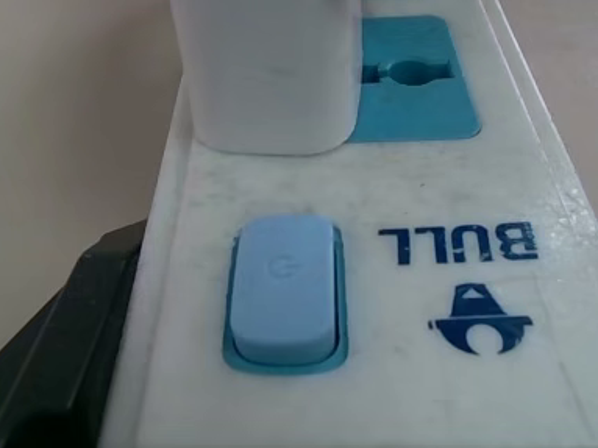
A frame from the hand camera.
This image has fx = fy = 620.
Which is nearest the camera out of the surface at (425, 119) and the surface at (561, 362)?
the surface at (561, 362)
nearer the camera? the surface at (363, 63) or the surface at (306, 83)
the surface at (306, 83)
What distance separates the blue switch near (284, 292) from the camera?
roughly 6.7 centimetres
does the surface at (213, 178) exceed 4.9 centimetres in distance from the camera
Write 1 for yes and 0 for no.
1
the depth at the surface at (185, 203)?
roughly 8.1 centimetres
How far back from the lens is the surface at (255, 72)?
roughly 7.7 centimetres
